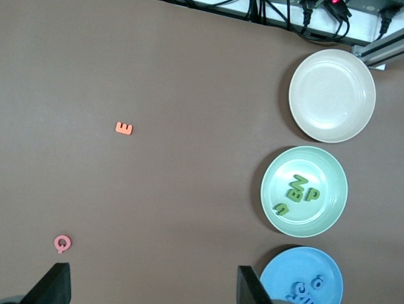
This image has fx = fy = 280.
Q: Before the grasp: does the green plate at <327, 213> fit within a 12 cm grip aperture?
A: no
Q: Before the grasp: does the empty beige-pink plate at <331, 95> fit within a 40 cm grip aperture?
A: yes
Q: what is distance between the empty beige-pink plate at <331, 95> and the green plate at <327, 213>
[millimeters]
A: That's roughly 261 mm.
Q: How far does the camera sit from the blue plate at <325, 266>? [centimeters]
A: About 63.6 cm from the camera.
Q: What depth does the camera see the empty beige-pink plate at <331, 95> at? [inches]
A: I'd estimate 24.5 in.
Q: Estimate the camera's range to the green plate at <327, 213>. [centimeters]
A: About 62.8 cm.
